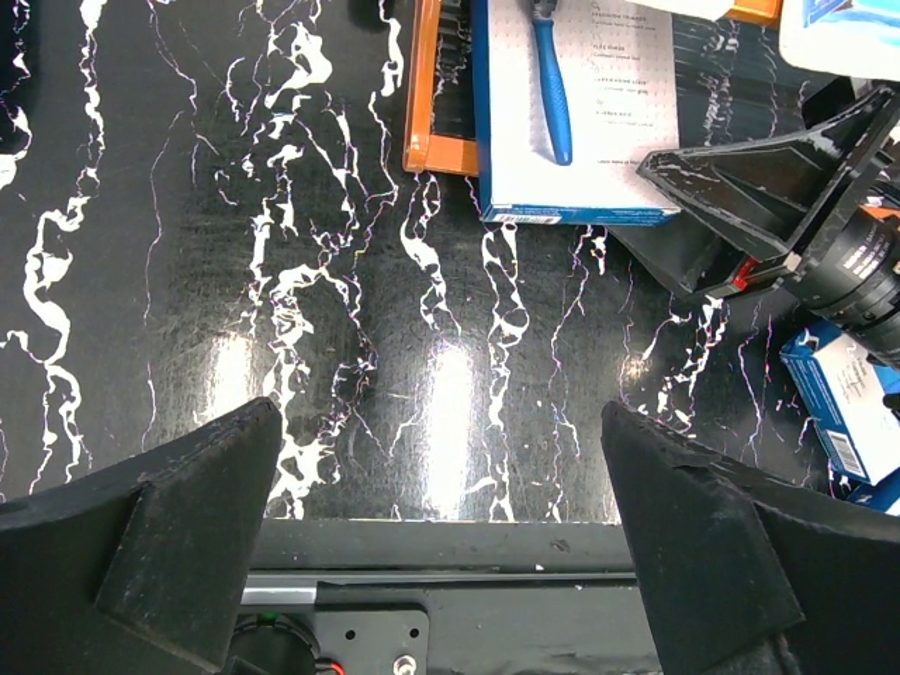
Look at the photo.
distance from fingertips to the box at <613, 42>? 280 millimeters
